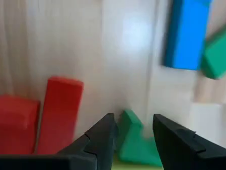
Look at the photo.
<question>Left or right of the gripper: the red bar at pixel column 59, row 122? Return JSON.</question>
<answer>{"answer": "left"}</answer>
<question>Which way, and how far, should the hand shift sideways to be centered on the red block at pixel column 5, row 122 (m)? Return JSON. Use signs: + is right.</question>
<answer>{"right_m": -0.079}</answer>
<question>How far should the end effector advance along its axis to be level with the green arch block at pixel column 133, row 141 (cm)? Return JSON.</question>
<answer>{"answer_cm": 0.5}</answer>
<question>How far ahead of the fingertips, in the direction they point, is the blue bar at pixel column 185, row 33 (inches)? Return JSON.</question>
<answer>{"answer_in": 1.2}</answer>
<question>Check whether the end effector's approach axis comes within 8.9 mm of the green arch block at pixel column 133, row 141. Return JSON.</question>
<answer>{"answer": false}</answer>
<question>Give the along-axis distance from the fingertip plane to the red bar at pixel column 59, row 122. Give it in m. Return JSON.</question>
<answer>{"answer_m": 0.006}</answer>
